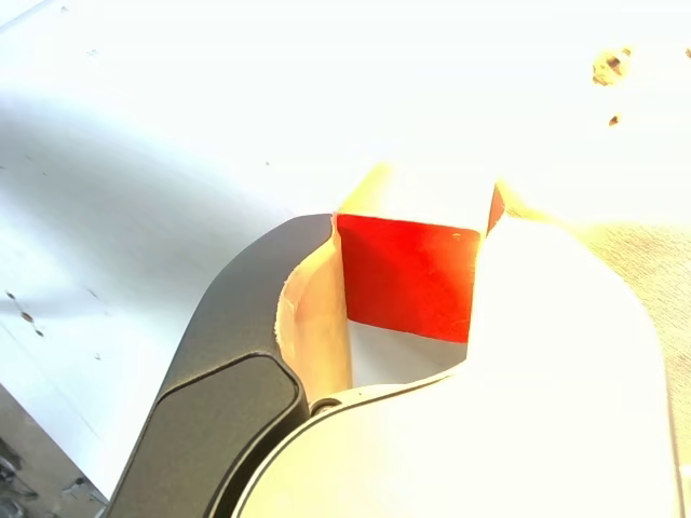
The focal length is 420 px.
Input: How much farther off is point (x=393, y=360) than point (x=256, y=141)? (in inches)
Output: 1.5 inches.
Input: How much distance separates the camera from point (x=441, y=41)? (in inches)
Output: 4.7 inches.
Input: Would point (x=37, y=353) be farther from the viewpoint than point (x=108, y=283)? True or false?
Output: True.
